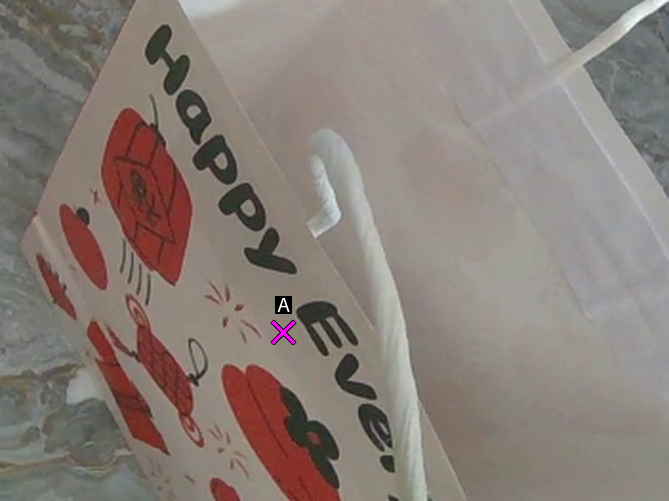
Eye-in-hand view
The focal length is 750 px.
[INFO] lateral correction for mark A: Left.
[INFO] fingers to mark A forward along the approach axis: 9 cm.
